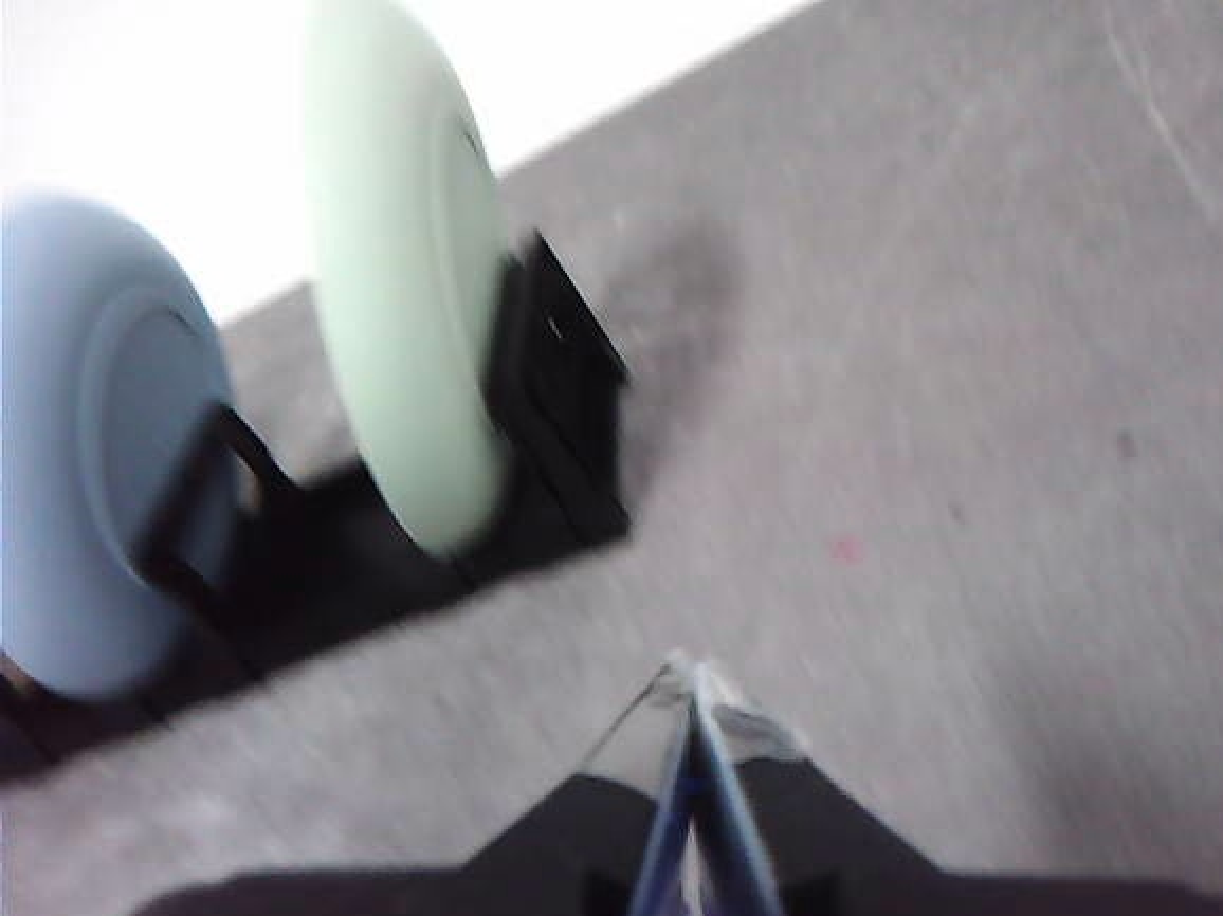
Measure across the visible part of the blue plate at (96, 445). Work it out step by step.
Actual size ≈ 19.5 cm
Edges: (116, 214), (116, 697)
Apparent size = 697 − 214 = 483 px
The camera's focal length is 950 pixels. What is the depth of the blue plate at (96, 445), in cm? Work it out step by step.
Depth = focal length × actual size / apparent size = 950 × 19.5 / 483 = 38.4 cm
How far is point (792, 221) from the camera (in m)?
0.489
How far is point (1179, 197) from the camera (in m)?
0.359
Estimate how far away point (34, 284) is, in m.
0.329
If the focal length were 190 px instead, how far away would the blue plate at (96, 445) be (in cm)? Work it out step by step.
Depth = focal length × actual size / apparent size = 190 × 19.5 / 483 = 7.7 cm
